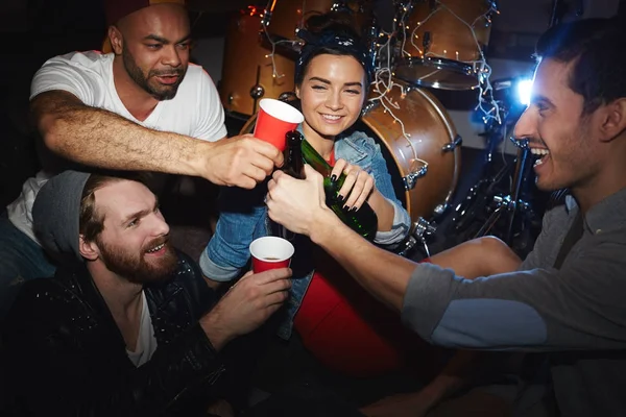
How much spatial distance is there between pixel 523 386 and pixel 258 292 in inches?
60.5

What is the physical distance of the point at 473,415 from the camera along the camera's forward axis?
8.23 feet

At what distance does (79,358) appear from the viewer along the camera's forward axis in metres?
1.93

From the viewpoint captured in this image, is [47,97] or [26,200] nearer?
[47,97]

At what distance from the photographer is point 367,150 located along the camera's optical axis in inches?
122

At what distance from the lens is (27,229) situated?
9.18ft

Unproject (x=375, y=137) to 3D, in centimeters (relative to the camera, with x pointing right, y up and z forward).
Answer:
(52, 59, 361)

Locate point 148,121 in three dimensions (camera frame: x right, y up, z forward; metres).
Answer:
(-1.18, 0.63, 3.12)

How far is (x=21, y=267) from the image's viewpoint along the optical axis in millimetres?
2684

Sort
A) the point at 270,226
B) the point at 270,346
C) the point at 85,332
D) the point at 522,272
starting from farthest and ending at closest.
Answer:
the point at 270,346
the point at 270,226
the point at 85,332
the point at 522,272

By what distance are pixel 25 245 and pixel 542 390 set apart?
3.09m

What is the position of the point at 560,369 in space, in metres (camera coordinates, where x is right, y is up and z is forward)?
(1.08, -0.71, 1.90)

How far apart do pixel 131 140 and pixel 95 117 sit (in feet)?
0.85

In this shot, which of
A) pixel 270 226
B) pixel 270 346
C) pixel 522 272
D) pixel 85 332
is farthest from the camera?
pixel 270 346

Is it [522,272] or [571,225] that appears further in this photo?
[571,225]

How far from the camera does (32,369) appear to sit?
1.81m

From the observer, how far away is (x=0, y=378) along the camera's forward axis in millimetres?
2447

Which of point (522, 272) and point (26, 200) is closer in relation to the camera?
point (522, 272)

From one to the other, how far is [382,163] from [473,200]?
2286 millimetres

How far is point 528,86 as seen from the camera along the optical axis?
11.8ft

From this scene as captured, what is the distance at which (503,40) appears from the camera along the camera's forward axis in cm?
566

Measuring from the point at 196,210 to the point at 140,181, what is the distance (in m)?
2.65

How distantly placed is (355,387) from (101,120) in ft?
7.93
